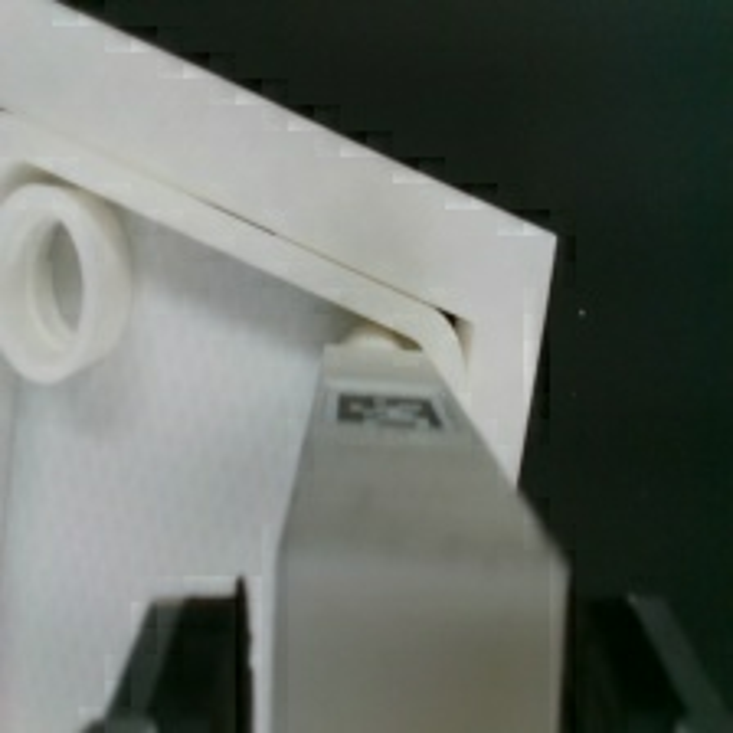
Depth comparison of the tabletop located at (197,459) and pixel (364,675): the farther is the tabletop located at (197,459).
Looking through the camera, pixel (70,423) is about 18.4 cm away.
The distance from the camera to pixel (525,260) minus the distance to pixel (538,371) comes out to -3.0 cm.
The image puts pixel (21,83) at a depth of 15.1 cm.
